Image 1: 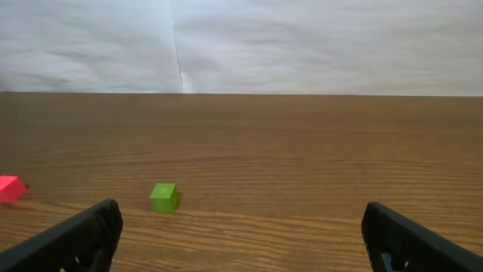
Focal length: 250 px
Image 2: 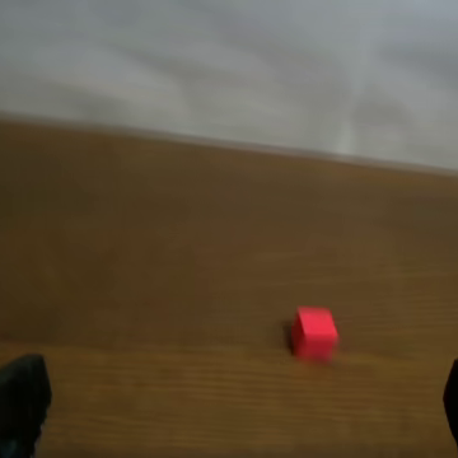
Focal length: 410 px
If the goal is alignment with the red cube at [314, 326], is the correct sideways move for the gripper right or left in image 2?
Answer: right
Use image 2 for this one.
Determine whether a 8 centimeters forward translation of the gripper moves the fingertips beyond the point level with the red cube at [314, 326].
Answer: No
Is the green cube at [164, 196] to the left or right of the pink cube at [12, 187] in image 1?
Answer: right
